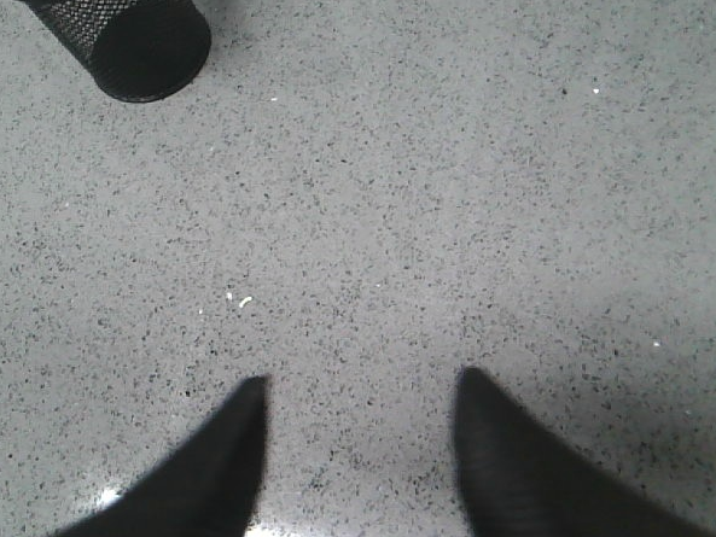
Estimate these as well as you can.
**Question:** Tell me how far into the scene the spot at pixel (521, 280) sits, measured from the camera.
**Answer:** Its depth is about 30.8 centimeters.

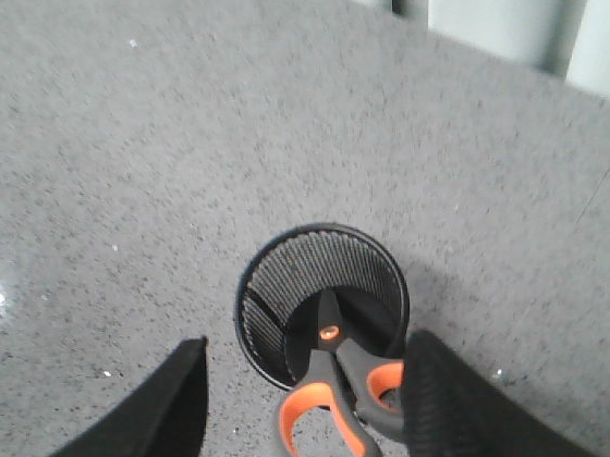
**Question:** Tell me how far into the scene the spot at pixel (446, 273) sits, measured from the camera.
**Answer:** Its depth is about 35.4 centimeters.

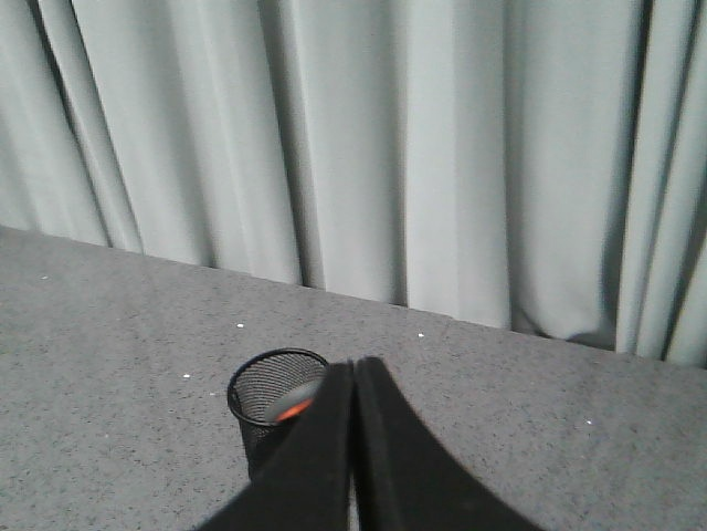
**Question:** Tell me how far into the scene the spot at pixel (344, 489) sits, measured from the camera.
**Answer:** Its depth is about 6.9 centimeters.

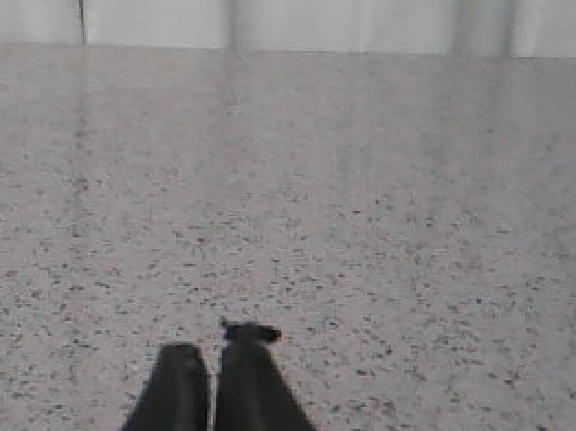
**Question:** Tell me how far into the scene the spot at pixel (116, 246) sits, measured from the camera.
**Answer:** Its depth is about 36.0 centimeters.

